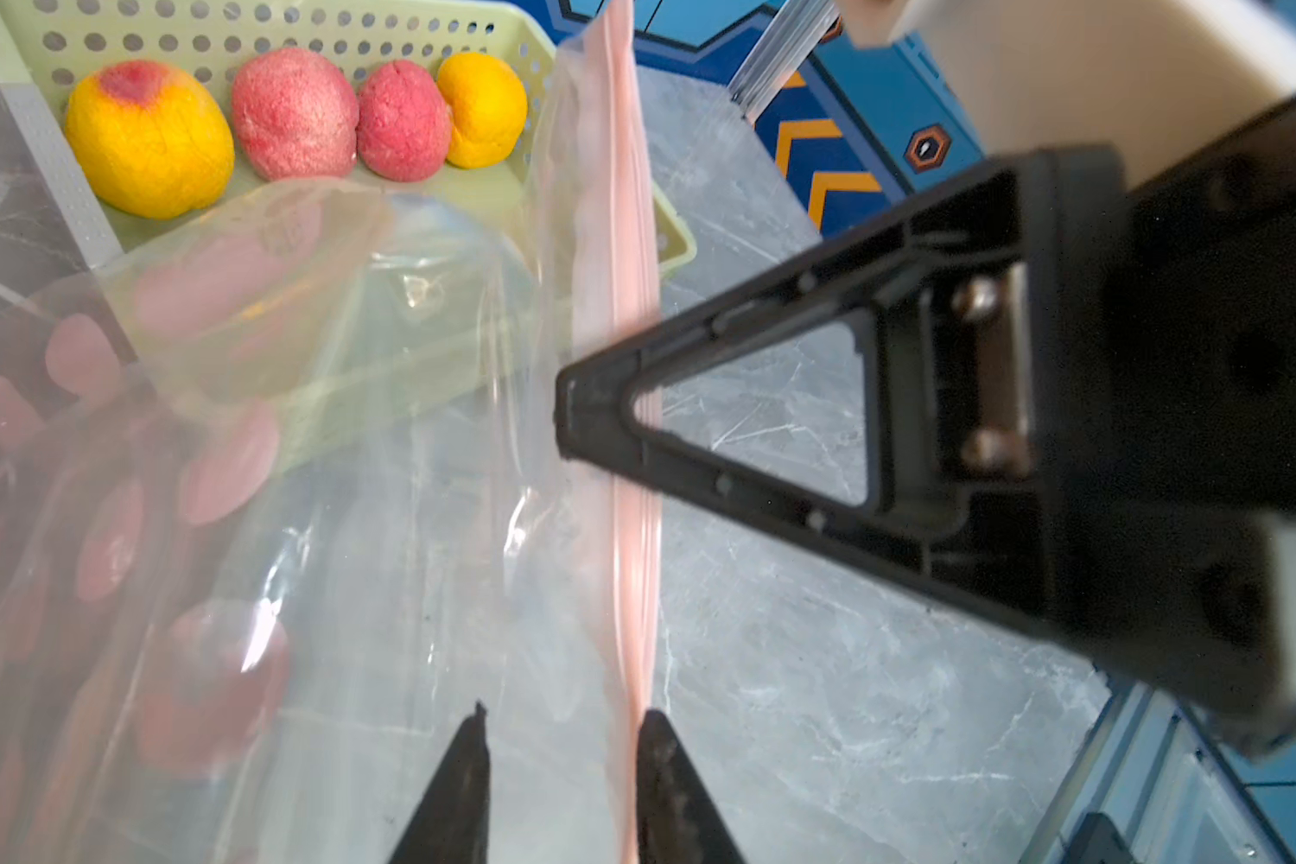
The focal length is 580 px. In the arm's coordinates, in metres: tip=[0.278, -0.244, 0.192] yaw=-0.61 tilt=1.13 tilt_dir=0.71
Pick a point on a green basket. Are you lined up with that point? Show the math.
Green basket: pixel (259, 18)
Going straight down, the gripper lands at: (350, 796)
Gap right in the picture ≈ -0.124 m
Gap up in the picture ≈ 0.314 m
Picture right, in the arm's axes = (cos(yaw), sin(yaw)) = (cos(-0.61), sin(-0.61)) = (0.820, -0.573)
Picture up, in the arm's axes = (-sin(yaw), cos(yaw)) = (0.573, 0.820)
Move = gap right × picture right + gap up × picture up = -0.124 × (0.820, -0.573) + 0.314 × (0.573, 0.820) = (0.078, 0.329) m
Goal = tip + move = (0.278, -0.244) + (0.078, 0.329) = (0.356, 0.085) m
Distance to move = √(0.078² + 0.329²) = 0.338 m
Lined up (within 0.02 m)? 0.338 ≥ 0.02, so no
